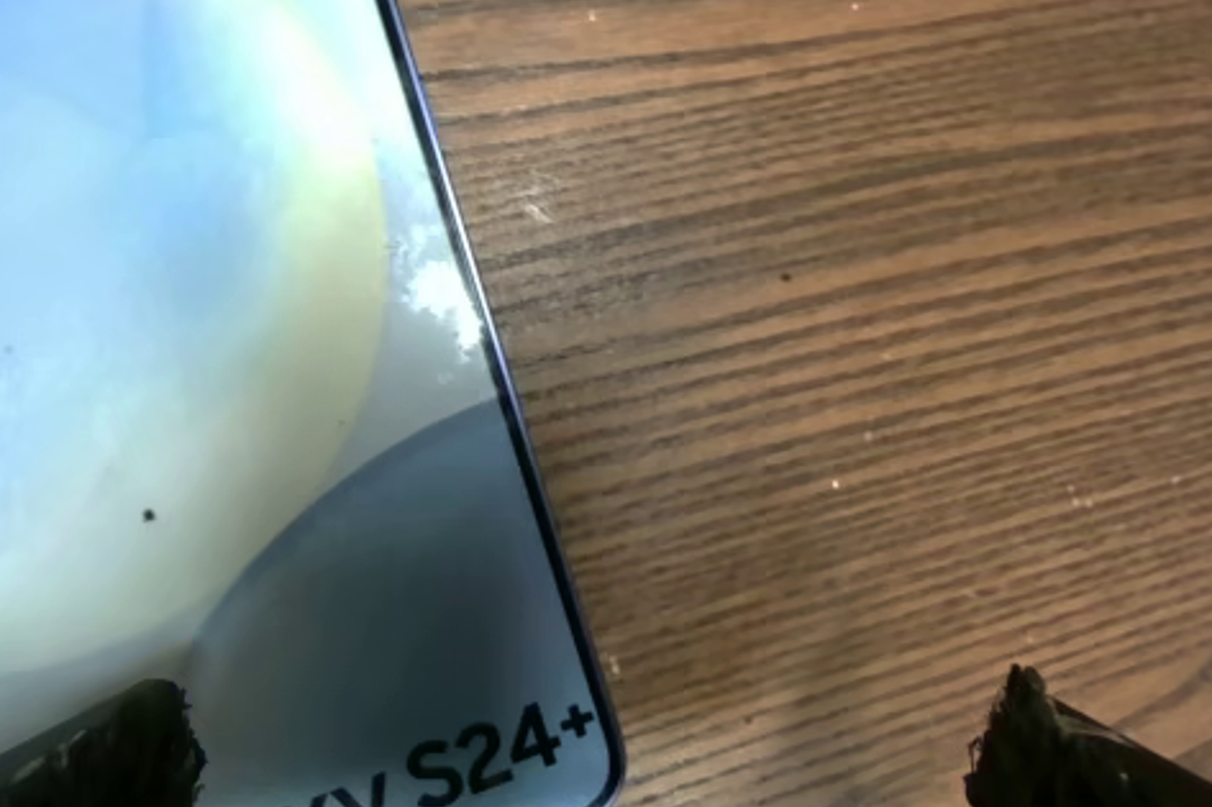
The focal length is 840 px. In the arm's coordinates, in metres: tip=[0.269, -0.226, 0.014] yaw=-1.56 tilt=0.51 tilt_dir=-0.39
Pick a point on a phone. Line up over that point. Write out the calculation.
Phone: pixel (137, 316)
Where the gripper would land: (573, 693)
Gap right in the image ≈ -0.053 m
Gap up in the image ≈ 0.048 m
Image right, in the arm's axes = (cos(yaw), sin(yaw)) = (cos(-1.56), sin(-1.56)) = (0.011, -1.000)
Image up, in the arm's axes = (-sin(yaw), cos(yaw)) = (1.000, 0.011)
Move = gap right × image right + gap up × image up = -0.053 × (0.011, -1.000) + 0.048 × (1.000, 0.011) = (0.047, 0.054) m
Target = tip + move = (0.269, -0.226) + (0.047, 0.054) = (0.316, -0.172) m
Length of the move = √(0.047² + 0.054²) = 0.072 m
Lined up before moving (within 0.02 m)? 0.072 ≥ 0.02, so no
